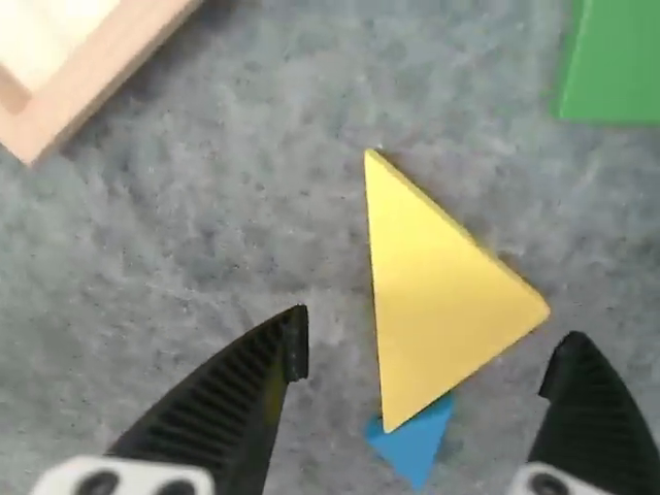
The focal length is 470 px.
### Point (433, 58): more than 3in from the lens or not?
yep

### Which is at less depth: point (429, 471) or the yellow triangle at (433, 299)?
the yellow triangle at (433, 299)

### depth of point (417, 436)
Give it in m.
0.169m

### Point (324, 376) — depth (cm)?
17.1cm

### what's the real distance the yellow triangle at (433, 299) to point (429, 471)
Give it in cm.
9.0cm

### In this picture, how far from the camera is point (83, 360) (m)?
0.174m

